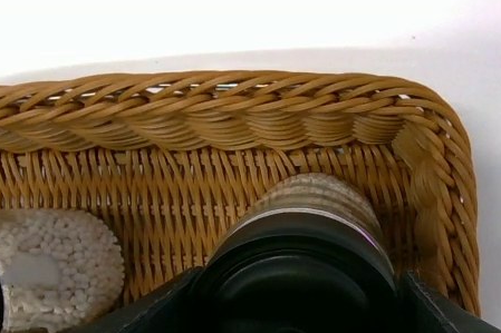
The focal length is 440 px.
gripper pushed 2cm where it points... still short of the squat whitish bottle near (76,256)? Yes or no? Yes.
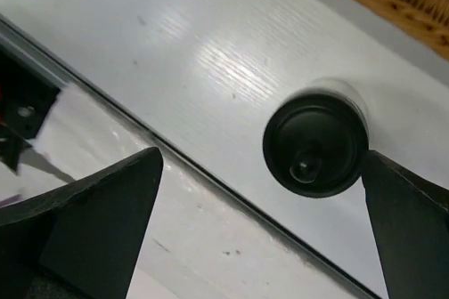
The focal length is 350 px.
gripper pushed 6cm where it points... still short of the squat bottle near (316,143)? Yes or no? No.
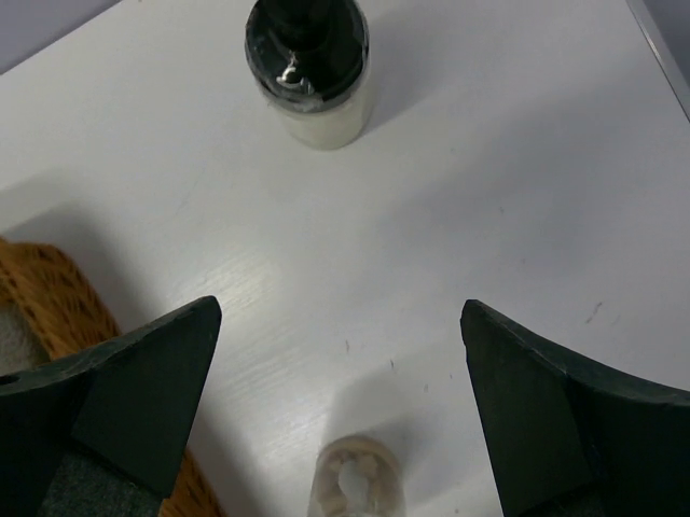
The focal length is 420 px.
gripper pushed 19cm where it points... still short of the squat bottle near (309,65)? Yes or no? No.
